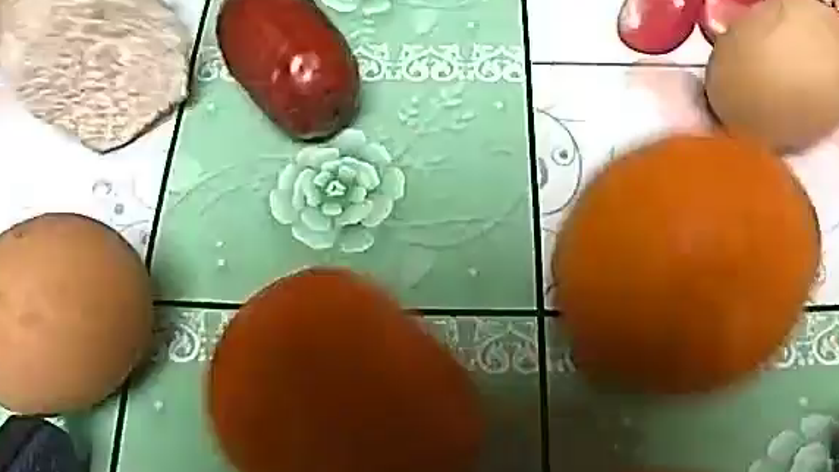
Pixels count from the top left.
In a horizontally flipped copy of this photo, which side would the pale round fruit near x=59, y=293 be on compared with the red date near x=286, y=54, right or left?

right

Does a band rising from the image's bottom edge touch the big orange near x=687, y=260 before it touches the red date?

yes

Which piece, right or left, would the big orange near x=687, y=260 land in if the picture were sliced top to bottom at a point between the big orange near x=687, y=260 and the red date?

right

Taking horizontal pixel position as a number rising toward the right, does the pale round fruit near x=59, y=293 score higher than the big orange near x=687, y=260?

no

